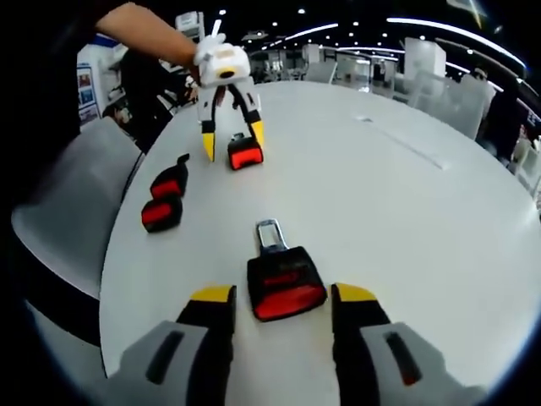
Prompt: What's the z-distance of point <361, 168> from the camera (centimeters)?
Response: 23.9 cm

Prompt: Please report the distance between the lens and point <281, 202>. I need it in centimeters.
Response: 20.2 cm

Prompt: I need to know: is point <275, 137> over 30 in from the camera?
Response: no

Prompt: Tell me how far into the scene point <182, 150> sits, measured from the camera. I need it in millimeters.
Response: 365 mm

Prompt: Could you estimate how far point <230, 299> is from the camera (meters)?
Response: 0.088 m

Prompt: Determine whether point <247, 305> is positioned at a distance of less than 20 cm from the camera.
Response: yes

